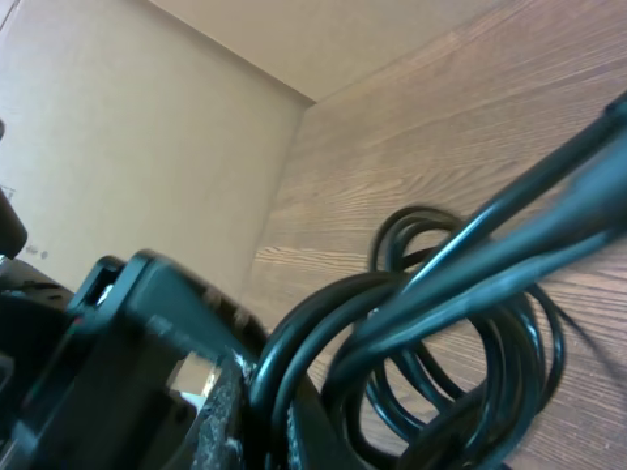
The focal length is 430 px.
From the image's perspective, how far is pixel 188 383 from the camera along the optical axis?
0.927 metres

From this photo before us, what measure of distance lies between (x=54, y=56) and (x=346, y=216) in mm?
680

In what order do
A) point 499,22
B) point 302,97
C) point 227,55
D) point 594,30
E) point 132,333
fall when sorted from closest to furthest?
point 132,333
point 594,30
point 499,22
point 227,55
point 302,97

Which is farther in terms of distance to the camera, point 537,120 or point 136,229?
point 136,229

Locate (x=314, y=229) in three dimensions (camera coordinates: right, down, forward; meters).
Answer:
(-0.001, -0.012, 0.821)

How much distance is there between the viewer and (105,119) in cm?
86.6

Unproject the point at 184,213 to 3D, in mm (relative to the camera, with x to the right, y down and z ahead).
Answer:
(-293, -49, 944)

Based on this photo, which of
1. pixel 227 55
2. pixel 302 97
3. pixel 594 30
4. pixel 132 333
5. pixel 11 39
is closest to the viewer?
pixel 132 333

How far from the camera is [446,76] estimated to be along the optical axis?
649 mm

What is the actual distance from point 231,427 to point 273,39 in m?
0.891

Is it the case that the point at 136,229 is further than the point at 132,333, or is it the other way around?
the point at 136,229

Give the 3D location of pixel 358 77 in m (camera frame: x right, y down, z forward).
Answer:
(0.091, -0.326, 0.885)

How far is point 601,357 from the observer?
35.1cm

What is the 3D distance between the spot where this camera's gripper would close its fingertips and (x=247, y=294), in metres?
0.901

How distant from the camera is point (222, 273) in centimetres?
98.5

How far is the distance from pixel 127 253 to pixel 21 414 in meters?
0.824

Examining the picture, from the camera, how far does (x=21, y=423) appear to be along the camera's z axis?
12.1 cm

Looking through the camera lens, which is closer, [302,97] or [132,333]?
[132,333]

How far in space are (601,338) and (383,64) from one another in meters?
0.621

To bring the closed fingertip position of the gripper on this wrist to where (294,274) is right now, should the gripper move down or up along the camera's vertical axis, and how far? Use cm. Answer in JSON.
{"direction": "down", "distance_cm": 4.2}

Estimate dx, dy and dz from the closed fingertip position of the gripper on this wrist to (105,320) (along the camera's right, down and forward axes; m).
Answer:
(-0.059, -0.007, 0.035)

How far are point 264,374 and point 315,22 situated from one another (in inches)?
31.12

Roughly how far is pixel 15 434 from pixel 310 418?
4.22 inches

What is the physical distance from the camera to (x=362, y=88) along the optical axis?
86.3 cm

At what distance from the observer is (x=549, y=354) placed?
383 millimetres

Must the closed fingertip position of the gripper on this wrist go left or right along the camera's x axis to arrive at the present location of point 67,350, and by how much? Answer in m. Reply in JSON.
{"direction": "left", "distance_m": 0.071}

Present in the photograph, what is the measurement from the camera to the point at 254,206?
3.363 ft
